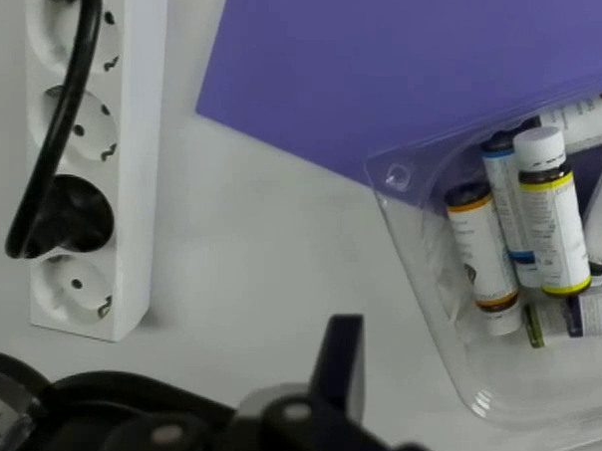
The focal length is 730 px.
Work out how far the bottles seen at (x=554, y=229) is from the camera's viewpoint. [mm] Answer in a sentence.
=> From where the picture was taken, the bottles seen at (x=554, y=229) are about 313 mm away.
what's the real distance point (x=64, y=385) to the bottles seen at (x=554, y=229)
[mm] Answer in a sentence.
=> Between point (x=64, y=385) and the bottles seen at (x=554, y=229), the distance is 302 mm.
How far is point (x=73, y=374) located from point (x=366, y=167), in mm? Tell me briefly.
=> Straight-line distance, point (x=73, y=374) to point (x=366, y=167): 221 mm.
What's the length of the vector from point (x=374, y=97) to point (x=370, y=167), in mm? Answer in a sentence.
=> Going straight from point (x=374, y=97) to point (x=370, y=167) covers 36 mm.
